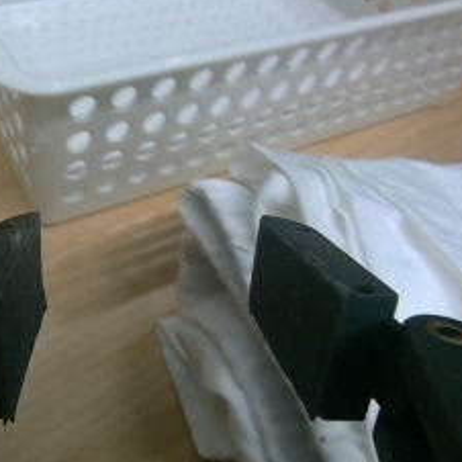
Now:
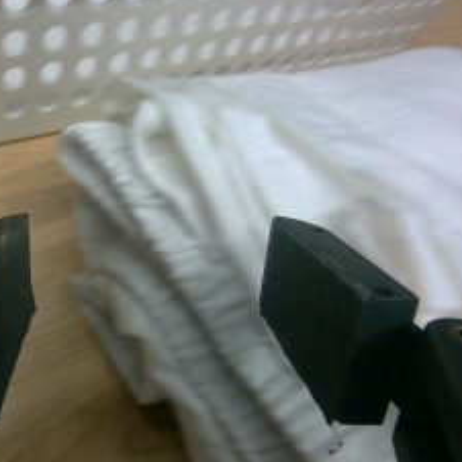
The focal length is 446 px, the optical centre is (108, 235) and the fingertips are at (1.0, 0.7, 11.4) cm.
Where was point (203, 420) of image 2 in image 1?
out of view
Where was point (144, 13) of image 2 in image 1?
[205, 99]
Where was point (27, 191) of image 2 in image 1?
[89, 273]
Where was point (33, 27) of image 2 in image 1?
[97, 127]
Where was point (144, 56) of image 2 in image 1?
[201, 134]
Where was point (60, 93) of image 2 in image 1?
[118, 175]
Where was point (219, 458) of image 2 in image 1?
out of view
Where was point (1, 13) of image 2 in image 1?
[67, 121]
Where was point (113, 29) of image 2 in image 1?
[173, 117]
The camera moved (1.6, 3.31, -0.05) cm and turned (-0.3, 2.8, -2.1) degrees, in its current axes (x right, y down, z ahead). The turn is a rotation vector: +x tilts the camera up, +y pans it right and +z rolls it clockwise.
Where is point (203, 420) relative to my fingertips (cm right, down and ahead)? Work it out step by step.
In image 1: out of view, so can't triangulate
Depth ≈ 11.2 cm
Right of the camera = (x - centre x) · depth / focal length = (203 - 108) · 11.2 / 446 = 2.4 cm
Down from the camera = (y - centre y) · depth / focal length = (420 - 235) · 11.2 / 446 = 4.6 cm
From the fingertips = (right, down, depth) - fingertips = (2.4, 4.6, 11.2) - (1.0, 0.7, 11.4) = (1.4, 3.9, -0.2) cm
If I closed now, would that point be between the fingertips? no
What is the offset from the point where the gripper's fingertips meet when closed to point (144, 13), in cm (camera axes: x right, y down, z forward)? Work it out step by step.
In image 1: (205, 99)
Lens distortion: small
Without the rotation = (205, 99) rotated by (0.3, -2.8, 2.1) degrees = (187, 101)
Shift in y = 101 - 13 = 88 px
Pixels from centre = 101 - 235 = -134 px
Depth = (focal length · move down - pixels from centre · move ahead) / shift = (446 · 3.31 - (-134) · (-0.05)) / 88 = (1476.26 - 6.7) / 88 = 1469.56 / 88 = 16.7 cm
Right of the camera = (x - centre x) · depth / focal length = (144 - 108) · 16.7 / 446 = 1.3 cm
Down from the camera = (y - centre y) · depth / focal length = (13 - 235) · 16.7 / 446 = -8.3 cm
From the fingertips = (right, down, depth) - fingertips = (1.3, -8.3, 16.7) - (1.0, 0.7, 11.4) = (0.3, -9.0, 5.3) cm
If I closed now, would that point be between the fingertips? no
